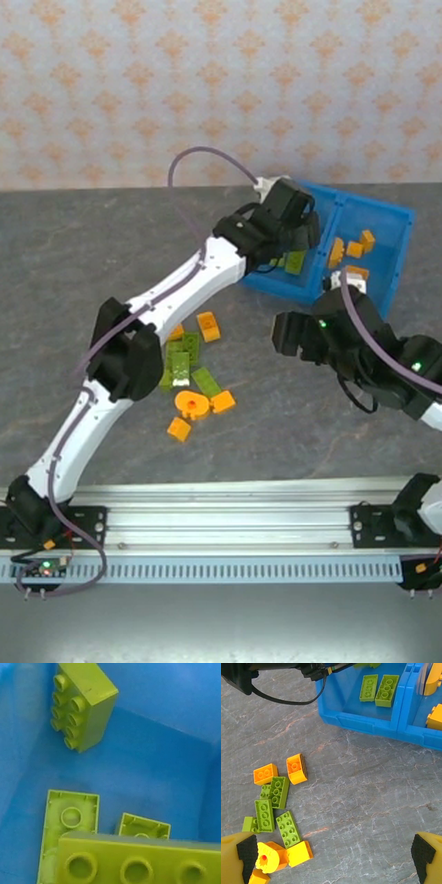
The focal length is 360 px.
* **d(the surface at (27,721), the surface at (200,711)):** 11.7 centimeters
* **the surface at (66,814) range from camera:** 22.5 centimeters
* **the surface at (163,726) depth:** 27.6 centimeters
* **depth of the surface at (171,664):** 21.8 centimeters
